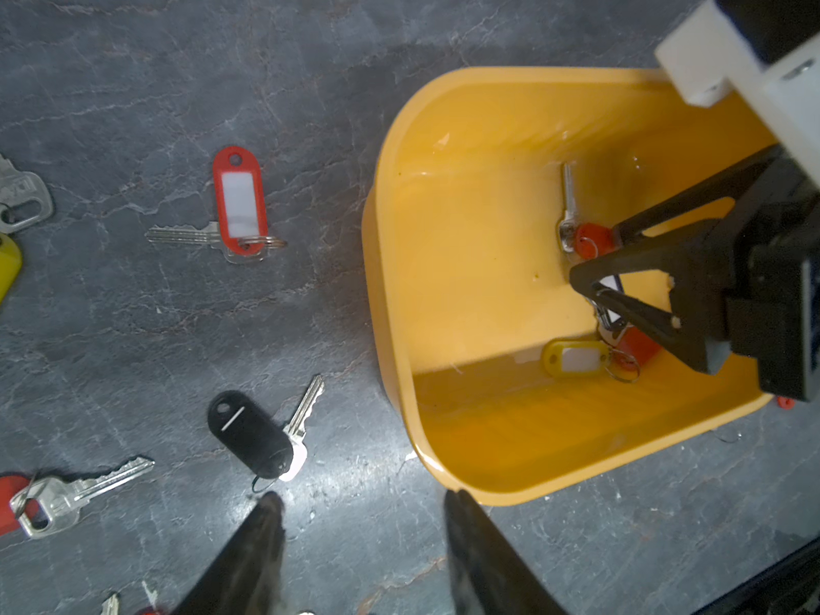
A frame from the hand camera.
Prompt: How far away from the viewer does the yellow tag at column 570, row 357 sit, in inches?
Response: 8.7

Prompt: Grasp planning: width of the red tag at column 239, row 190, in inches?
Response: 0.9

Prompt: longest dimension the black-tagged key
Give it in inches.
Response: 2.0

